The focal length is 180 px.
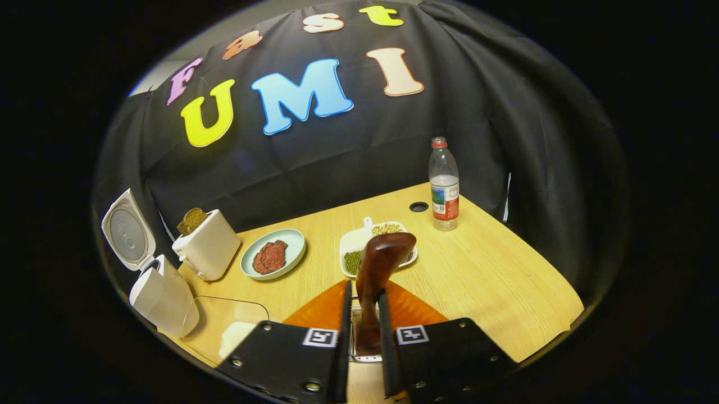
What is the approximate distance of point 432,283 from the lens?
0.864ft

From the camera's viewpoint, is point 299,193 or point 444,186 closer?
point 444,186

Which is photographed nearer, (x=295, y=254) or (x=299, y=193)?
(x=295, y=254)

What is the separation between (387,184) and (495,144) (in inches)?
18.76

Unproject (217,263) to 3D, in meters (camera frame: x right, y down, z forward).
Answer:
(-0.422, 0.196, 0.379)

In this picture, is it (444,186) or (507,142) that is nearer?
(444,186)

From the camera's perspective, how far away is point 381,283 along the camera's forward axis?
0.107 meters

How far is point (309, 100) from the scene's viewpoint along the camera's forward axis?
53.9cm

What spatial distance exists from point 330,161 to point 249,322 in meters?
0.620

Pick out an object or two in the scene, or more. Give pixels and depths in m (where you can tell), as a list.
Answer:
- metal chopstick holder [355,337]
- wooden table [483,275]: 0.235 m
- dark wooden spoon [382,258]: 0.094 m
- cooker [160,294]
- water bottle [443,185]

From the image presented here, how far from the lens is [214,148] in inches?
22.22

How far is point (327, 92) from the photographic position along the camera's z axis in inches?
20.93

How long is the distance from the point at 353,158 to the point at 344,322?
627 millimetres

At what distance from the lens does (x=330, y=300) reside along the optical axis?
4.15 inches

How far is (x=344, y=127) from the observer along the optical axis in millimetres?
595

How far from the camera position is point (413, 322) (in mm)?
76

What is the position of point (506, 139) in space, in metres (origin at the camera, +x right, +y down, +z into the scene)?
(0.524, -0.267, 0.447)

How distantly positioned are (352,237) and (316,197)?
0.329m
